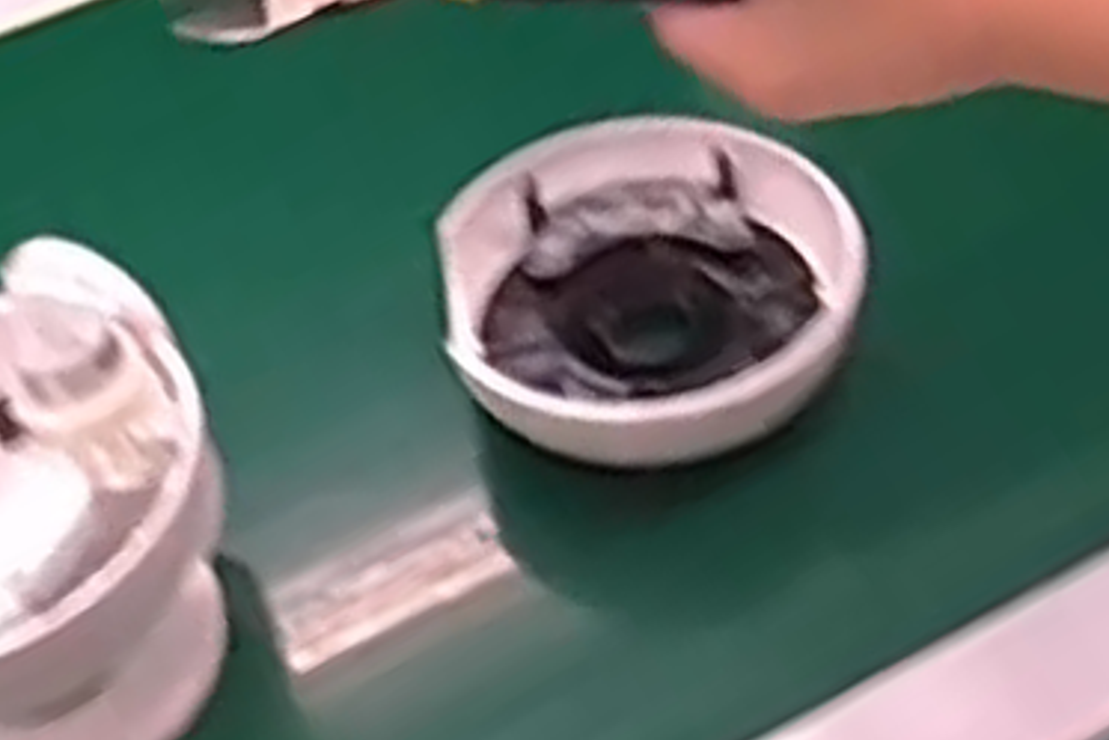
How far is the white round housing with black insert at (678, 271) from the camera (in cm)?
56.3
